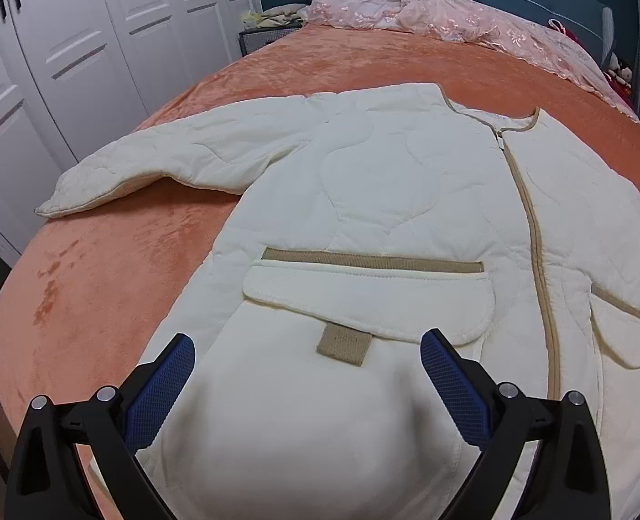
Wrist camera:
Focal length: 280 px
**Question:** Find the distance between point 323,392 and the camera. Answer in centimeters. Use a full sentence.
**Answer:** The depth of point 323,392 is 13.0 cm.

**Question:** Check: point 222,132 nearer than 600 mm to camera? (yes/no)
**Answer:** Yes.

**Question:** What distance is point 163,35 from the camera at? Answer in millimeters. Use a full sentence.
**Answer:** Along the camera's viewing axis, point 163,35 is 820 mm out.

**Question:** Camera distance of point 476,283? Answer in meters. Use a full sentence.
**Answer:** From the lens, point 476,283 is about 0.161 m away.

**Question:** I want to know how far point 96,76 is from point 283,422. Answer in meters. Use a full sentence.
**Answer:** The distance separating point 96,76 and point 283,422 is roughly 1.220 m.

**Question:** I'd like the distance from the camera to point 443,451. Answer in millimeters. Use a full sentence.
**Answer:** Point 443,451 sits 105 mm from the camera.

